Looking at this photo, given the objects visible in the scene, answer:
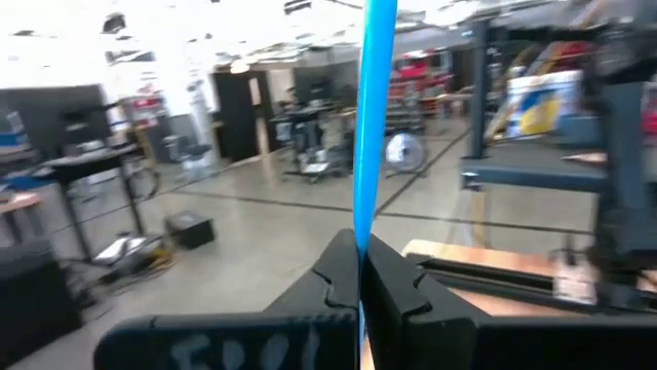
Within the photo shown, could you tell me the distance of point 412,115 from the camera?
5047mm

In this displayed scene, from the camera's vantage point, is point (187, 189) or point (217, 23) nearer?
point (217, 23)

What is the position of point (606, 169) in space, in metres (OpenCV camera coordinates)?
(0.438, -0.030, 0.524)

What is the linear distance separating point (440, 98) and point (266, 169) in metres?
3.033

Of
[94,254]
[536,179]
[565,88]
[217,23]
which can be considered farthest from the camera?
[217,23]

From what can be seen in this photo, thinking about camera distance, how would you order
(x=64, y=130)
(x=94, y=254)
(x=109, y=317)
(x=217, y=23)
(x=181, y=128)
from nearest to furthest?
1. (x=109, y=317)
2. (x=64, y=130)
3. (x=94, y=254)
4. (x=217, y=23)
5. (x=181, y=128)

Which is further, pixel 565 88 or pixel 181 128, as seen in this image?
pixel 181 128

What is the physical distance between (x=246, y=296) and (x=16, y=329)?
50.68 inches

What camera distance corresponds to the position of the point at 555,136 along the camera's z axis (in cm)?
105.8

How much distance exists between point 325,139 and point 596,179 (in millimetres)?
4586

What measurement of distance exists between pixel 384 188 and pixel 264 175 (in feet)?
7.154

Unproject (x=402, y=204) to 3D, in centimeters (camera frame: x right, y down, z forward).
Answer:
(73.2, 16.6, 341.0)

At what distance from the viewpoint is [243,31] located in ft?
14.734

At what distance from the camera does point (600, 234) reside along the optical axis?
527 mm

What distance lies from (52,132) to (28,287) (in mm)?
1106

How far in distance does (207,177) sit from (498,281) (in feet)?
17.478

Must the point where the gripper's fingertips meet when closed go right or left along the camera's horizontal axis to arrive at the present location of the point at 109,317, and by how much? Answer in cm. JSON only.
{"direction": "left", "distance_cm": 149.9}

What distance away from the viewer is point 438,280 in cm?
68.0

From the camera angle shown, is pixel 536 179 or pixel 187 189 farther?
pixel 187 189

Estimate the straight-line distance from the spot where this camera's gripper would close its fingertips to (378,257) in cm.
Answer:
2.4

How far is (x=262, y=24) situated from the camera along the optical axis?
443.2 centimetres

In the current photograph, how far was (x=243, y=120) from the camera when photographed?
15.432 feet

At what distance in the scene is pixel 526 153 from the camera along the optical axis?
97.9 cm

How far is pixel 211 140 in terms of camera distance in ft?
16.781

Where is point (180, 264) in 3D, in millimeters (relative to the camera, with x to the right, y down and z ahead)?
(-1279, 650, 2798)

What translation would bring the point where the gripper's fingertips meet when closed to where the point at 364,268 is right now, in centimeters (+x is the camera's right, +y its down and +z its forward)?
(-0.1, 0.2, -2.2)

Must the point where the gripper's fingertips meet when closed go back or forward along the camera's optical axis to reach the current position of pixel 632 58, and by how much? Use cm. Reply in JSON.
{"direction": "forward", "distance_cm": 34.9}
